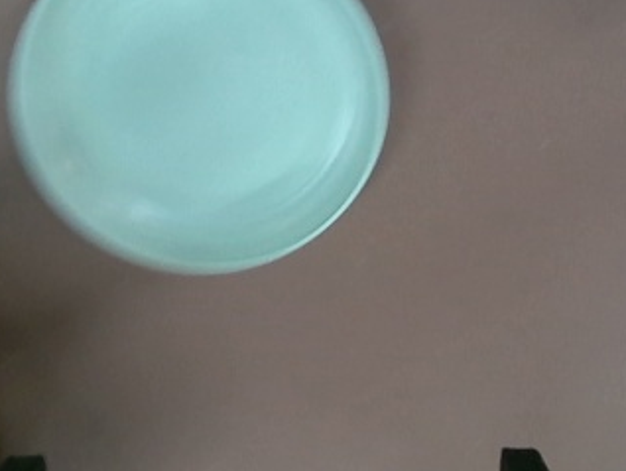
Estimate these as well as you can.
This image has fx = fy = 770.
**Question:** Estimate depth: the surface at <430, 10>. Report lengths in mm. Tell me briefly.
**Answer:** The distance between the lens and the surface at <430, 10> is 420 mm.

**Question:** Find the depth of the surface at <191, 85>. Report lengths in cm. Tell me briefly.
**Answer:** Along the camera's viewing axis, the surface at <191, 85> is 42.1 cm out.

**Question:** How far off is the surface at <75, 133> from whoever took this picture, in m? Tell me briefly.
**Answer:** The range from the camera to the surface at <75, 133> is 0.423 m.

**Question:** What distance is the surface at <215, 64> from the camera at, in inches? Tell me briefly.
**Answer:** From the viewpoint of this photo, the surface at <215, 64> is 16.4 in away.

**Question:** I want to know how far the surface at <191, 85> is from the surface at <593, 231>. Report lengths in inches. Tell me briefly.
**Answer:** The Euclidean distance from the surface at <191, 85> to the surface at <593, 231> measures 10.8 in.

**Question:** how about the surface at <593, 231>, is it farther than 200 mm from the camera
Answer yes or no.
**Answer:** Yes

